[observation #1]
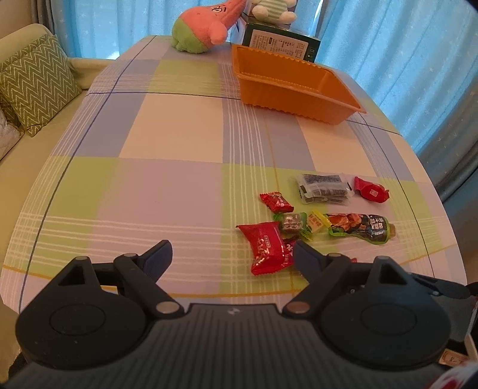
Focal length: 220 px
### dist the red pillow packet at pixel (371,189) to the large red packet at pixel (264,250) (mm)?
218 mm.

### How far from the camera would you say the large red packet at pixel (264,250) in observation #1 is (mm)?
207 mm.

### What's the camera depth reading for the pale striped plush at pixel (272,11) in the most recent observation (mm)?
417 mm.

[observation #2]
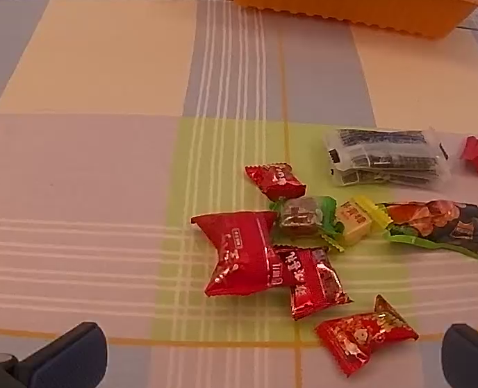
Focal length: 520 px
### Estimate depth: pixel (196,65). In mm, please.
413 mm.

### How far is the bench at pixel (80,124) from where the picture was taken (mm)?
360 mm.

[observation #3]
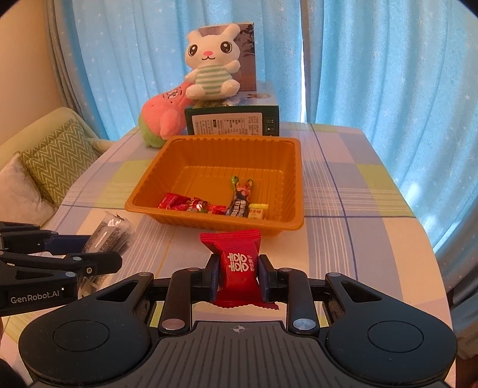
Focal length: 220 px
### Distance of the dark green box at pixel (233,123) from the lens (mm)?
450 mm.

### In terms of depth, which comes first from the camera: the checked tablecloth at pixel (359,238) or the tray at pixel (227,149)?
The checked tablecloth.

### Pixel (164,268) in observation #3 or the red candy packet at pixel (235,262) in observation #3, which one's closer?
The red candy packet at pixel (235,262) in observation #3.

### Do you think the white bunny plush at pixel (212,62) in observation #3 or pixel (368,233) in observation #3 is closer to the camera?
Pixel (368,233) in observation #3.

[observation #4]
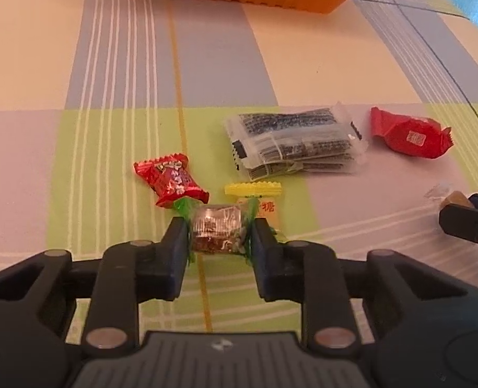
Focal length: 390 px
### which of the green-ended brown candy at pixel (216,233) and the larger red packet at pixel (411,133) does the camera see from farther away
The larger red packet.

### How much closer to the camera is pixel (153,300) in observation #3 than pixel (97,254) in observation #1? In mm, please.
114 mm.

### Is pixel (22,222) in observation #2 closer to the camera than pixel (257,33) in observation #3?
Yes.

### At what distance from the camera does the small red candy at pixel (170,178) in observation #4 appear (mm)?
196 mm.

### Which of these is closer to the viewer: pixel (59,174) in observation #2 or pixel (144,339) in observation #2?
Pixel (144,339) in observation #2.

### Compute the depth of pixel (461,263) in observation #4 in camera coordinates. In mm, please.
230 mm.

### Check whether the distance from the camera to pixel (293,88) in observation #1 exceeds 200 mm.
Yes.

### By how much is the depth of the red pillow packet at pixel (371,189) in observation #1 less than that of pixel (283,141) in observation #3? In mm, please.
103 mm.

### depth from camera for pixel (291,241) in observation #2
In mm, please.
307 mm.

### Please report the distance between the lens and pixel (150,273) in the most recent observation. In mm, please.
93 mm.

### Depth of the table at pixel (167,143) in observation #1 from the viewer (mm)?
307 mm.

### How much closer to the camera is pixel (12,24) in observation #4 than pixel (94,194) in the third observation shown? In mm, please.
194 mm.

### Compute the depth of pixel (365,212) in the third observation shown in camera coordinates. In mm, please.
360 mm.

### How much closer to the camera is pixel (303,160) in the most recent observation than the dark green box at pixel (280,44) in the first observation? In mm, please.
245 mm.

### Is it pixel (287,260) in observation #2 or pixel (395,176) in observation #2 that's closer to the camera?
Pixel (287,260) in observation #2.

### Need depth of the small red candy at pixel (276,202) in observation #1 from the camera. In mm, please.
261 mm.

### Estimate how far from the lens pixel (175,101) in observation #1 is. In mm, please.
370 mm.

